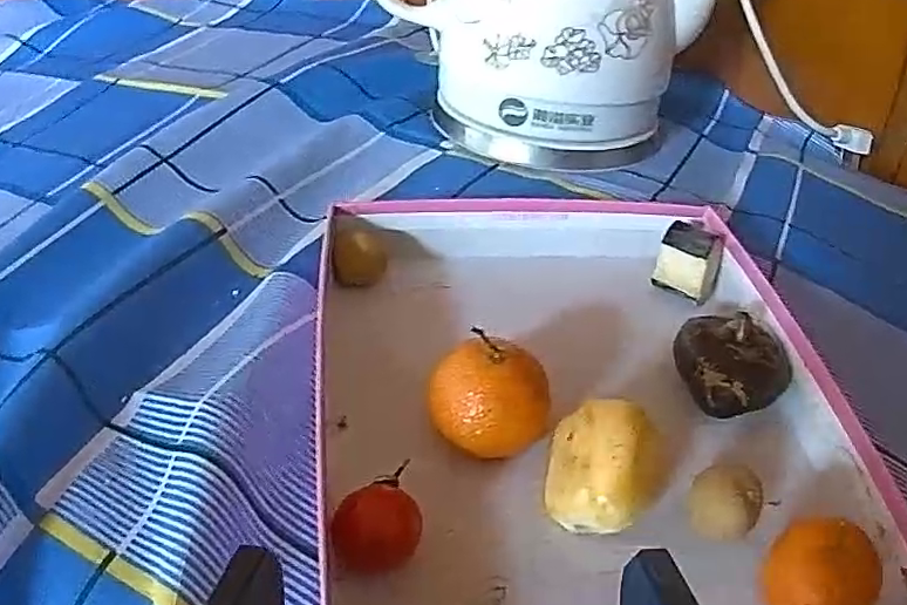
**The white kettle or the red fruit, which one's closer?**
the red fruit

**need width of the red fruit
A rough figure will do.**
~3 centimetres

